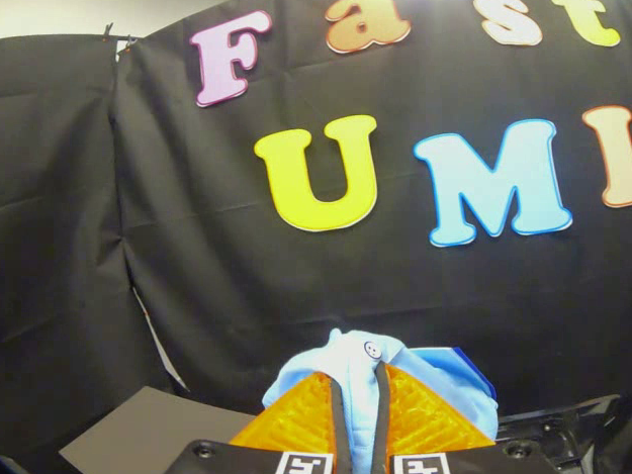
- Depth reading at the black booth wall at (422, 290)?
(1) 42.4 cm (2) 22.8 cm (3) 78.9 cm
- 3
- Tell me the distance from the camera to the surface at (485, 96).
(1) 97.4 cm (2) 65.5 cm
- 2
- From the camera, how far is the surface at (383, 44)?
(1) 41.7 cm (2) 71.9 cm
- 2
- Check which of the surface at (456, 377) and the surface at (345, 69) is farther from the camera.
(1) the surface at (456, 377) (2) the surface at (345, 69)
- 2
- What depth would a depth sensor at the camera report for the surface at (363, 75)?
(1) 44.7 cm (2) 127.7 cm (3) 75.6 cm (4) 26.5 cm
- 3
- How far into the scene is the surface at (566, 67), counting from the camera?
(1) 55.8 cm (2) 148.4 cm (3) 91.0 cm (4) 34.2 cm
- 1
